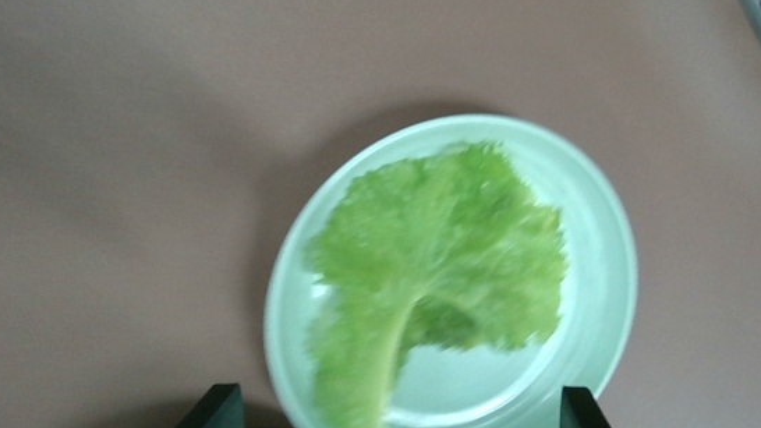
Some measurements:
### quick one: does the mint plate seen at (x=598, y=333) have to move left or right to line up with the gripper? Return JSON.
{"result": "left"}

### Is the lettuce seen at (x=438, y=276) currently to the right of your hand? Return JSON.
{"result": true}

